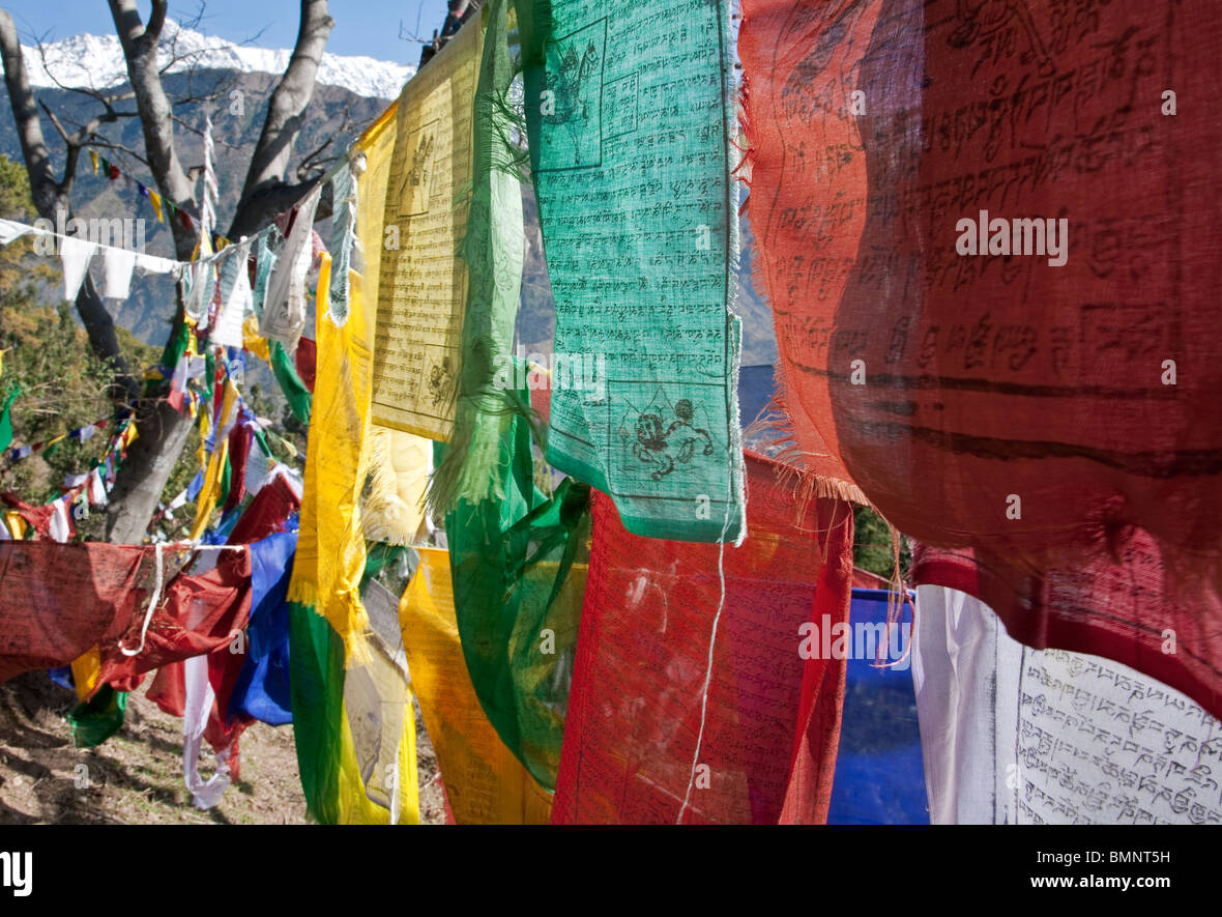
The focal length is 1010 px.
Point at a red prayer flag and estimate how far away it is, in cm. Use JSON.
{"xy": [671, 669], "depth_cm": 71.8}
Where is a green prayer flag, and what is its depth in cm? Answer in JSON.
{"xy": [521, 597], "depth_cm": 87.9}
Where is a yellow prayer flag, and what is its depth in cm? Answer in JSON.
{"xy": [427, 242], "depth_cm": 89.5}
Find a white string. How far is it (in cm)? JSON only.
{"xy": [710, 664], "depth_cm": 63.7}
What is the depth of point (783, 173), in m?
0.550
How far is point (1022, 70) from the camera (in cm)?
43.8
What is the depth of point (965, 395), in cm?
45.4
